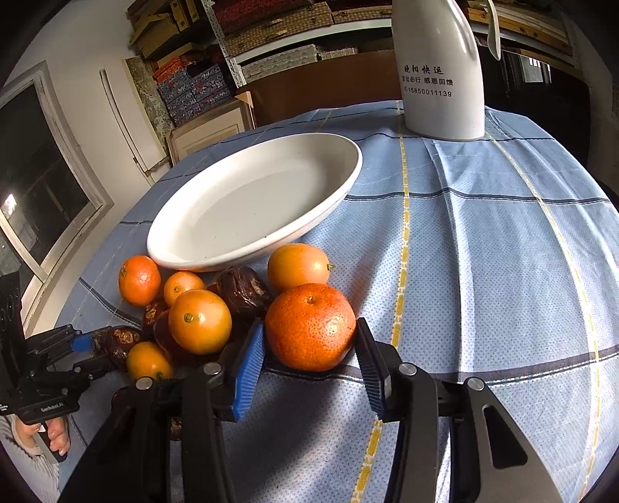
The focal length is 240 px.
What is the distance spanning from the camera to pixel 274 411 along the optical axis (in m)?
0.114

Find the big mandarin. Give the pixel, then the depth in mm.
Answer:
(310, 327), 103 mm

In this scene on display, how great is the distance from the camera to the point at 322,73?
2.743 ft

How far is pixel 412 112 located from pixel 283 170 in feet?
0.721

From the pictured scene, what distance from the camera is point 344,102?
0.918 metres

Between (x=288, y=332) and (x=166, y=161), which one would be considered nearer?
(x=288, y=332)

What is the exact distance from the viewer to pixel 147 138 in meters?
1.077

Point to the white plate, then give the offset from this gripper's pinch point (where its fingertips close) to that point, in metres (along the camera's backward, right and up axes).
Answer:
(252, 201), offset (-0.132, -0.069, 0.108)

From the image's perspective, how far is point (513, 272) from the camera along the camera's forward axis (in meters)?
0.121

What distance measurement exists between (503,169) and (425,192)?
0.413 ft

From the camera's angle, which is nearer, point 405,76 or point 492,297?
point 492,297

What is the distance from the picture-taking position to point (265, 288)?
0.150 meters

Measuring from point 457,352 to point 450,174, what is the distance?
0.189 meters

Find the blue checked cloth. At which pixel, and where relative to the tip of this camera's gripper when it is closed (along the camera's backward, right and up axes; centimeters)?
(484, 271), offset (-0.2, 11.7, 3.1)

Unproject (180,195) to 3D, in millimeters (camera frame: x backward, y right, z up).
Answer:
(-292, -184, 96)

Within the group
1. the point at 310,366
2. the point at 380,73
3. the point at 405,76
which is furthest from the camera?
the point at 380,73

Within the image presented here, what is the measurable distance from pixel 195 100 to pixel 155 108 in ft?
1.014

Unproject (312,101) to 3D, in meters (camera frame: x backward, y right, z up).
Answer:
(-0.945, 0.005, 0.775)

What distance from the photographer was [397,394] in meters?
0.069

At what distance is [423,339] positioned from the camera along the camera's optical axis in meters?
0.118
